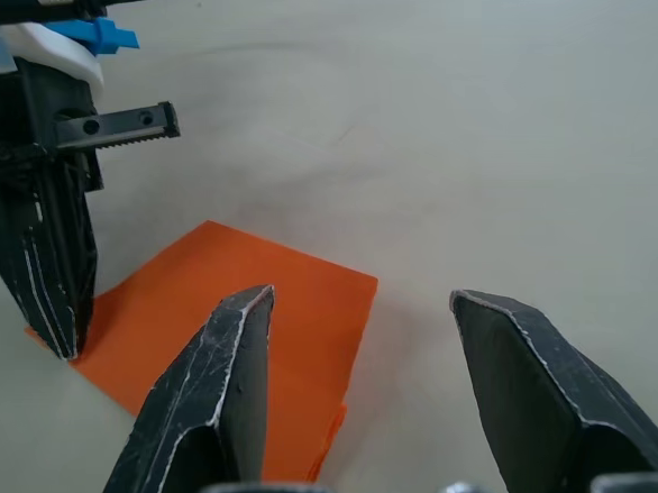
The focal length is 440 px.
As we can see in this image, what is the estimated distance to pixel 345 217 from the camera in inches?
6.87

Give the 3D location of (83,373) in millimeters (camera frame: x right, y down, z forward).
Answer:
(-91, 47, 163)

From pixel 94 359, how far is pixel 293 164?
0.370 ft

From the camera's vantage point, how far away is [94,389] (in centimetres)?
16.1

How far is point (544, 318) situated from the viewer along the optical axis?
0.248ft

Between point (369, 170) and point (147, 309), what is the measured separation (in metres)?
0.104

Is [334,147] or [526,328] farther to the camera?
[334,147]

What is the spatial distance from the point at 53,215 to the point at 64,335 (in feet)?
0.143

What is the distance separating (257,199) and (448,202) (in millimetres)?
81

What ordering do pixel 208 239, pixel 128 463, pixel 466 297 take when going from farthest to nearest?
pixel 208 239 → pixel 466 297 → pixel 128 463

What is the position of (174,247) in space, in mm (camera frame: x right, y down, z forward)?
(-66, 0, 188)

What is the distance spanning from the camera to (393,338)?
5.49 inches

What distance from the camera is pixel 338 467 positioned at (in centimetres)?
12.3

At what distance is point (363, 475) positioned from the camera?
0.393 ft

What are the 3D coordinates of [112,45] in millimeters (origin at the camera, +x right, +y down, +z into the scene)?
(-86, -80, 174)

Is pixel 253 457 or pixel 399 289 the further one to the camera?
pixel 399 289

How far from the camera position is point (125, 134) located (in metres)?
0.157

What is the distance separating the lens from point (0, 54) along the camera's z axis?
0.140 meters

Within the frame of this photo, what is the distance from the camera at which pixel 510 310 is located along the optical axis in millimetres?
77

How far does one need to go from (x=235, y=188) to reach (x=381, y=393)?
0.115 m

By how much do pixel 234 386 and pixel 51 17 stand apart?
14.9 centimetres

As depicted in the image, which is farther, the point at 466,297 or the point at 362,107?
the point at 362,107

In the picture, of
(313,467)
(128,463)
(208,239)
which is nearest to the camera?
(128,463)
